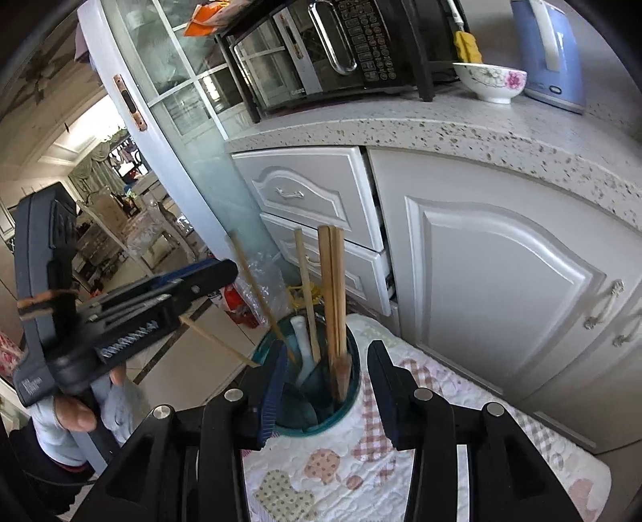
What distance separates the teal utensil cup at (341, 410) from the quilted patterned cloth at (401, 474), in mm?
Estimated: 144 millimeters.
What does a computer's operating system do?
It manages the computer's hardware and lets other programs run on it.
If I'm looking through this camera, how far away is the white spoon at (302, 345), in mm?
It's 259 millimeters away.
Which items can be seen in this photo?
Microwave, floral bowl, blue kettle, utensils in a container, quilted cloth, white cabinets, gripper
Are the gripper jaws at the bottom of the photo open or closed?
Open
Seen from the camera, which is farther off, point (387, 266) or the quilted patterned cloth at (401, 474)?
Point (387, 266), it's more distant.
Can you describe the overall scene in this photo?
This is a kitchen with white cabinets and a speckled countertop holding a microwave, a floral bowl and a blue kettle. Below, a container of utensils rests on a patterned quilted cloth. Black gripper jaws reach in from the bottom, and a gloved hand holds another black device at the left.
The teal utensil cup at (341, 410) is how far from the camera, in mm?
The depth is 196 millimeters.
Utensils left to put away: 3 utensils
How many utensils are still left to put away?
3 utensils
